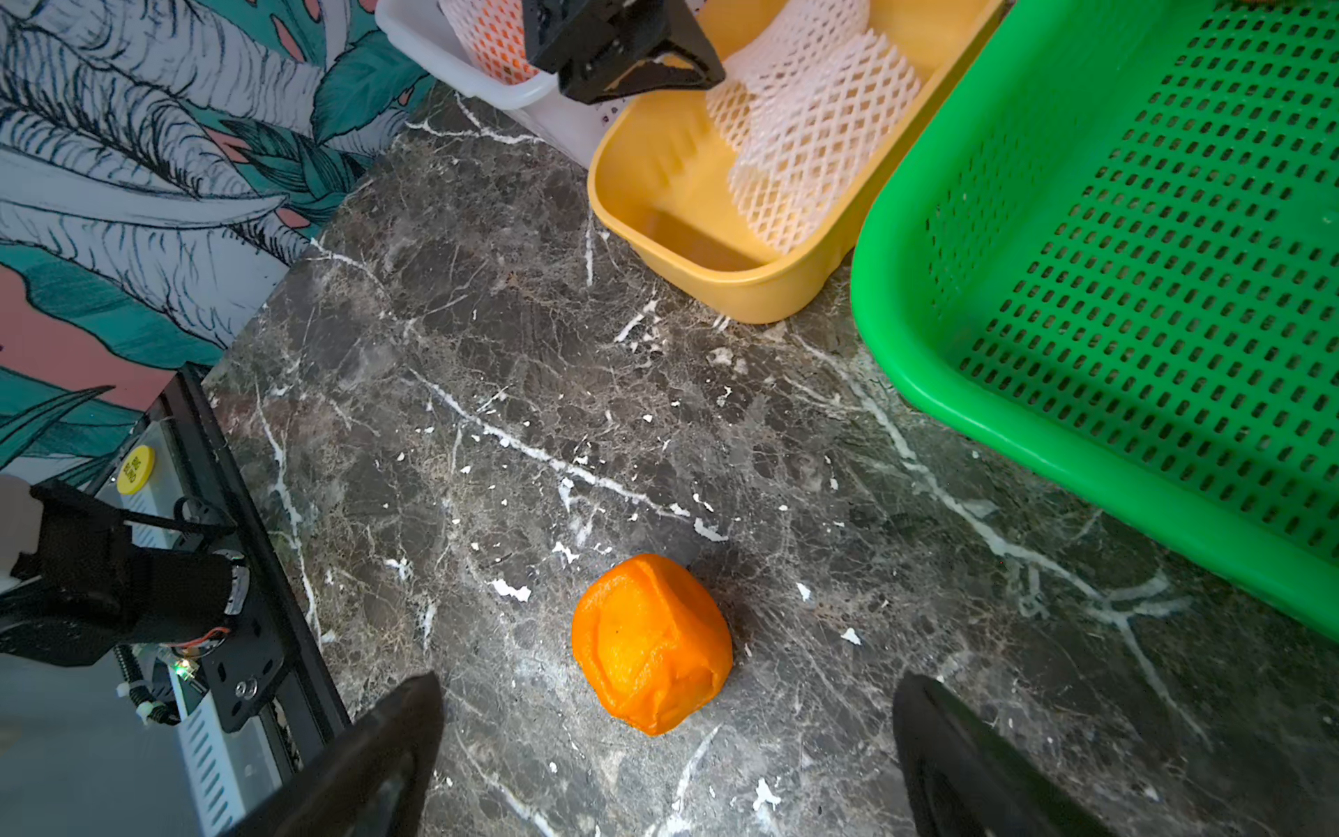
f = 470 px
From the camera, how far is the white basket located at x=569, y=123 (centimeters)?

Its depth is about 31.8 centimeters.

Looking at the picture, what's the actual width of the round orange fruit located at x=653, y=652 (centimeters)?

It measures about 6.5 centimeters.

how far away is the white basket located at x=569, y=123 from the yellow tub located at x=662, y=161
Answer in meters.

Looks like 0.067 meters.

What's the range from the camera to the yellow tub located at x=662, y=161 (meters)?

Around 0.331 meters.

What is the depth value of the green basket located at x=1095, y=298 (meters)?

Depth: 0.226 meters.

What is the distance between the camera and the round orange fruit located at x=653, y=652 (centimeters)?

Around 20.0 centimeters.

